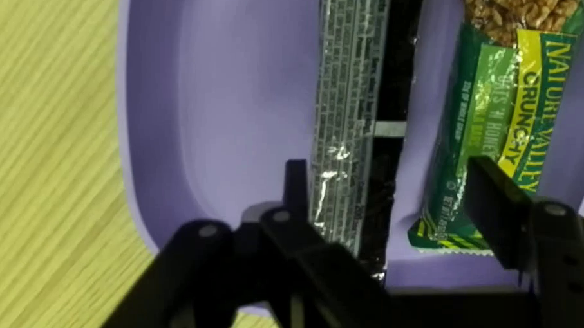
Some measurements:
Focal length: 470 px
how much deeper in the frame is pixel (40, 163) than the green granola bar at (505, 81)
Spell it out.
Forty-two millimetres.
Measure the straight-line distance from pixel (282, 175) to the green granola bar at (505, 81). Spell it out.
One hundred millimetres.
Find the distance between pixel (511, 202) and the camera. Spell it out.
One hundred twenty-eight millimetres.
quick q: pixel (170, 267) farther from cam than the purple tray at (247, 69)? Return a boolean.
False
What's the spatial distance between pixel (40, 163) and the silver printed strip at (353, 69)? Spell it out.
One hundred forty-five millimetres.
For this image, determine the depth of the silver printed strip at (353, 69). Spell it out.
One hundred seventy-three millimetres.
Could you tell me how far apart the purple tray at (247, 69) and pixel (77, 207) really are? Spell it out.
One hundred four millimetres.
